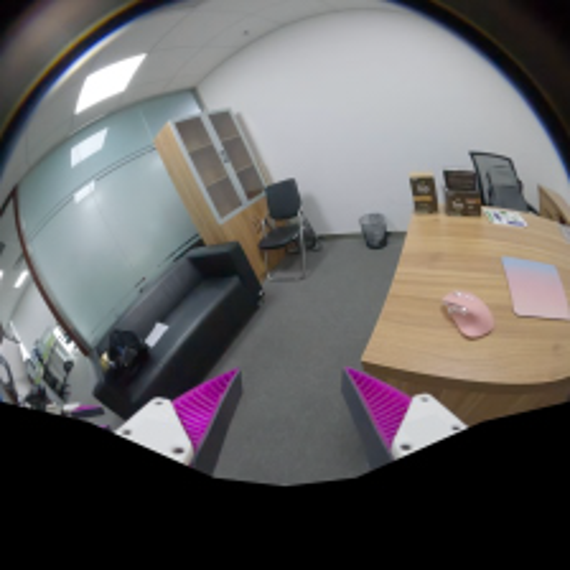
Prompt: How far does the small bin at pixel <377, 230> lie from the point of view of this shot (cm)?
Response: Looks like 176.3 cm.

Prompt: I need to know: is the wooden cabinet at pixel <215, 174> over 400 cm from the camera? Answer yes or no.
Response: no

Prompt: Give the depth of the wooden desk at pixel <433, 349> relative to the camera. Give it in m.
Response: About 0.302 m.

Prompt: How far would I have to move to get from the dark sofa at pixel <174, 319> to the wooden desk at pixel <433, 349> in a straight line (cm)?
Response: They're about 163.9 cm apart.

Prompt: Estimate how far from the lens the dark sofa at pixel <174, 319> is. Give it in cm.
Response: It's 151.9 cm away.

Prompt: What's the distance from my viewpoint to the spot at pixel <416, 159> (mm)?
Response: 1391 mm.

